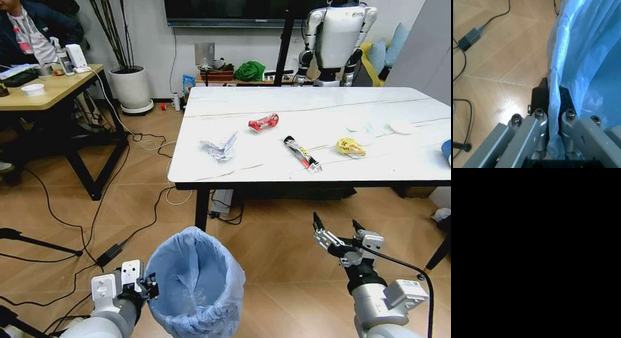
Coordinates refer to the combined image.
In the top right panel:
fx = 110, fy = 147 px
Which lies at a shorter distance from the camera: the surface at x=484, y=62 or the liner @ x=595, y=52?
The liner @ x=595, y=52.

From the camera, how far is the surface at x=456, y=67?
69.3 centimeters.

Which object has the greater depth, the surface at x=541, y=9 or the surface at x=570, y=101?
The surface at x=541, y=9.

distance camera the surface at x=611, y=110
20.8 centimeters.

